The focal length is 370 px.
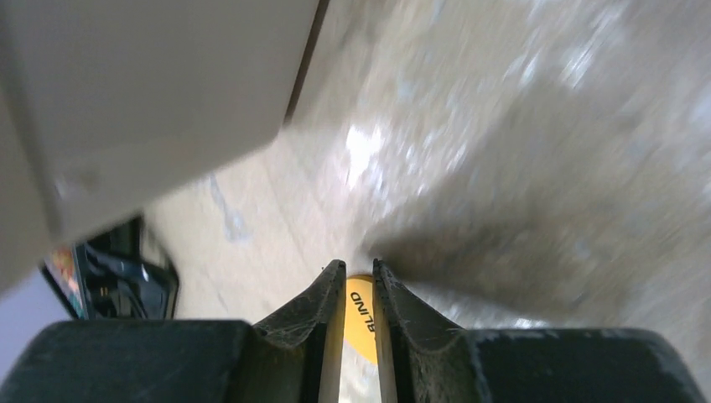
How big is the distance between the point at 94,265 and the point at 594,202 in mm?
334

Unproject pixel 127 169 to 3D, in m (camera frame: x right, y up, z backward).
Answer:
(-0.061, 0.010, -0.094)

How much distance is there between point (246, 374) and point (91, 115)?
0.228 ft

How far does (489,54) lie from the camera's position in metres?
0.097

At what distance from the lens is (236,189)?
0.198 metres

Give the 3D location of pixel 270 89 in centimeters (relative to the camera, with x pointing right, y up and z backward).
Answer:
(-3.2, 4.0, -12.5)

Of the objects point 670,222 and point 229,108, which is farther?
point 229,108

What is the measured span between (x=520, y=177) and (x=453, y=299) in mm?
54

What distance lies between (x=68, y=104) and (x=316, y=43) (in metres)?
0.082

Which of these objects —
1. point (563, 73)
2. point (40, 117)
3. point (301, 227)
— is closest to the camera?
point (40, 117)

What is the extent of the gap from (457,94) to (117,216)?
103 mm

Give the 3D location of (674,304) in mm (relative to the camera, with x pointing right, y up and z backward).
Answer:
(80, -25, -92)

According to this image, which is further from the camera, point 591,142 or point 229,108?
point 229,108

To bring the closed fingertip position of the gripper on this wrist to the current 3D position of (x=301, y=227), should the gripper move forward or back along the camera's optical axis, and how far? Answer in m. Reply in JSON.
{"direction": "forward", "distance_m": 0.026}

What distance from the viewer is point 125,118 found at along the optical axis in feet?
0.270

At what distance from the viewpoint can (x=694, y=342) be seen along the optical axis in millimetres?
92

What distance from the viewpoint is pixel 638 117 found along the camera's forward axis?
82 mm

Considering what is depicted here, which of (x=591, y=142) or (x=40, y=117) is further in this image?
(x=591, y=142)

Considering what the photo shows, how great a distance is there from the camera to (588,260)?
0.329ft

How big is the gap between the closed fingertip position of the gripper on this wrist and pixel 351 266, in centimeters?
1.5

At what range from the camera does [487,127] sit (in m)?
0.104

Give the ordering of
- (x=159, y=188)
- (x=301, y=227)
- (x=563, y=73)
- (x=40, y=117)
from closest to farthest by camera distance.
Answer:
1. (x=40, y=117)
2. (x=563, y=73)
3. (x=159, y=188)
4. (x=301, y=227)

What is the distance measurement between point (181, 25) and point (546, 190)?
0.099 m

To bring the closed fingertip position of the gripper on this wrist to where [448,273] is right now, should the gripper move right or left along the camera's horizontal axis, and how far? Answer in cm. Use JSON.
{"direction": "right", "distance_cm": 3.3}

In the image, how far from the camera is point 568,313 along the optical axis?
0.110 meters

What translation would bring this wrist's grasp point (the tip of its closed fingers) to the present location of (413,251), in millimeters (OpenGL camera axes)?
(21, 9, 11)

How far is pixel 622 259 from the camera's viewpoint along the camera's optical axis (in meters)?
0.095
